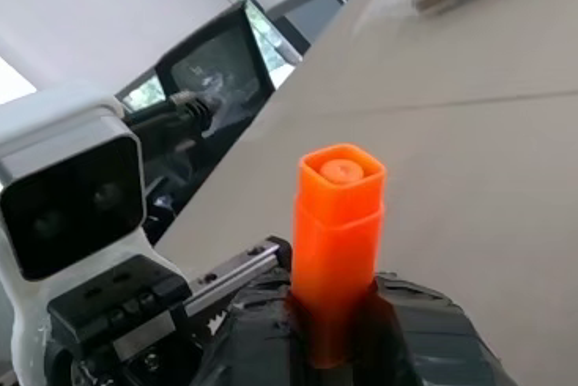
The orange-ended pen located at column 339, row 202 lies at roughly three inches from the camera.
